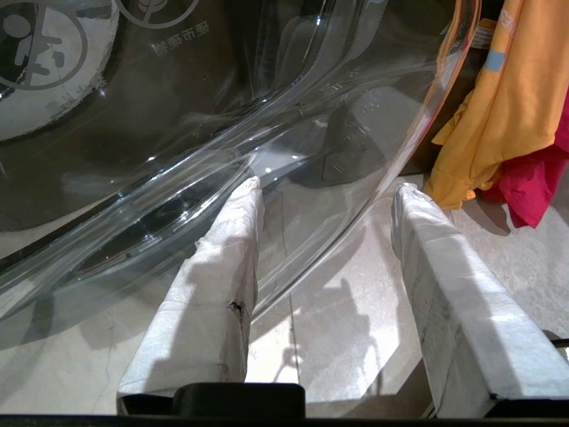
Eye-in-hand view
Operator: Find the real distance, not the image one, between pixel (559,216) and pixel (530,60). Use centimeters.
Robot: I'd say 44.1 cm.
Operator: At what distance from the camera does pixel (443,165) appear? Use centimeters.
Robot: Roughly 64.1 cm.
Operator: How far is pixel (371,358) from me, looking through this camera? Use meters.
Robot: Looks like 0.692 m.
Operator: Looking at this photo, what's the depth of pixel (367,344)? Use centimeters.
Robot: I'd estimate 70.1 cm.
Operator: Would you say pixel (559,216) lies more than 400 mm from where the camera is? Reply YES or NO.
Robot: YES
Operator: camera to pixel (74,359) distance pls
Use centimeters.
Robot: Somewhere near 66.7 cm.
